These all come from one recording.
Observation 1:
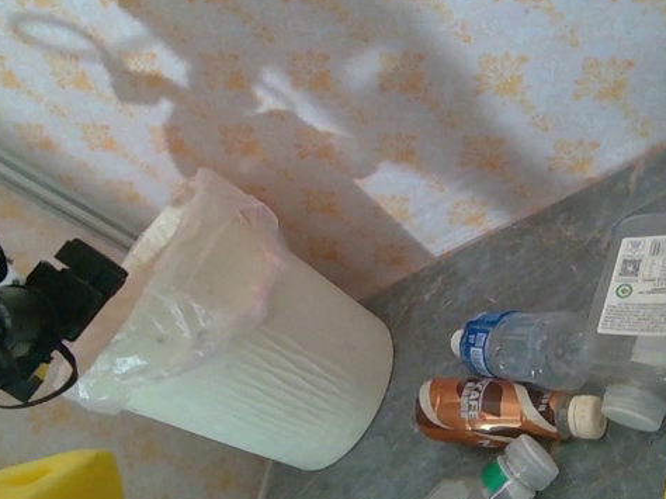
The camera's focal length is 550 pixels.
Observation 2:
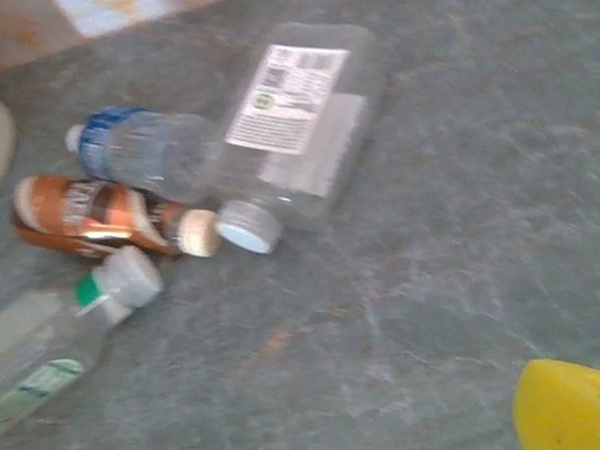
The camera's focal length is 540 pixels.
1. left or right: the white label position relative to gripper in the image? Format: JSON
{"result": "right"}
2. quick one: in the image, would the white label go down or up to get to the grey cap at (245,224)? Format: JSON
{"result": "down"}
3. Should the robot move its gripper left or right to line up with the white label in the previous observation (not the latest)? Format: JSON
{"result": "right"}
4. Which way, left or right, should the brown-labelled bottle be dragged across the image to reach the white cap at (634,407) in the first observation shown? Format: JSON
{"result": "right"}
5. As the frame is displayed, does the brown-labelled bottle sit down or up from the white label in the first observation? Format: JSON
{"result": "down"}
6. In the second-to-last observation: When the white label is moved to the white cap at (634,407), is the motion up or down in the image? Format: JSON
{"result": "down"}
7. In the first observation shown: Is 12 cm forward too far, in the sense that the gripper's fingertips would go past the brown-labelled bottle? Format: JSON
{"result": false}
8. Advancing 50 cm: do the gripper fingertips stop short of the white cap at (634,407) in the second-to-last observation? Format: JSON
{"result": false}
